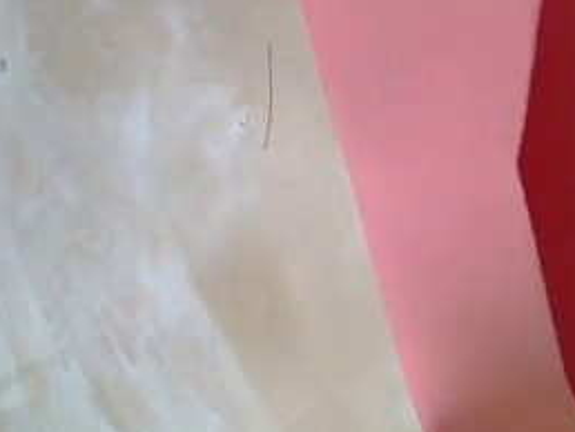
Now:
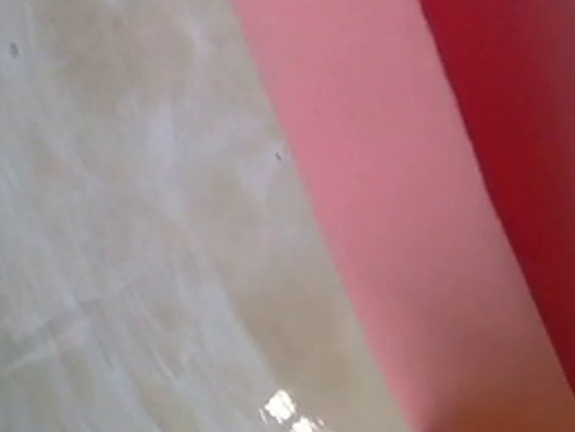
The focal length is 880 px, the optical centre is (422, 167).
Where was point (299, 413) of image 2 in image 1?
[247, 374]
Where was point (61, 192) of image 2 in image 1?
[34, 200]
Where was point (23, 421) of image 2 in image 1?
out of view
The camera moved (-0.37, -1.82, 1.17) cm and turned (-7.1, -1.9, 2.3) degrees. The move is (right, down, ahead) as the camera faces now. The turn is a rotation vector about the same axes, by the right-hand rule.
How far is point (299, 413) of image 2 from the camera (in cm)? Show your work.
Same point in image 1: (247, 374)
Lens distortion: small
Corrected for the turn = (247, 374) rotated by (7.1, 1.9, -2.3) degrees = (287, 267)
Disparity in y = 267 − 413 = -146 px
Pixels from centre = 267 − 167 = 100 px
Depth = (focal length × move down − pixels from centre × move ahead) / disparity = (880 × (-1.82) − 100 × 1.17) / (-146) = (-1601.6 − 117) / (-146) = -1718.6 / (-146) = 11.8 cm
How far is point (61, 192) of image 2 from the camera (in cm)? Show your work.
Same point in image 1: (34, 200)
Lens distortion: small
Corrected for the turn = (34, 200) rotated by (7.1, 1.9, -2.3) degrees = (67, 106)
Disparity in y = 106 − 192 = -86 px
Pixels from centre = 106 − 167 = -61 px
Depth = (focal length × move down − pixels from centre × move ahead) / disparity = (880 × (-1.82) − (-61) × 1.17) / (-86) = (-1601.6 − (-71.37)) / (-86) = -1530.23 / (-86) = 17.8 cm
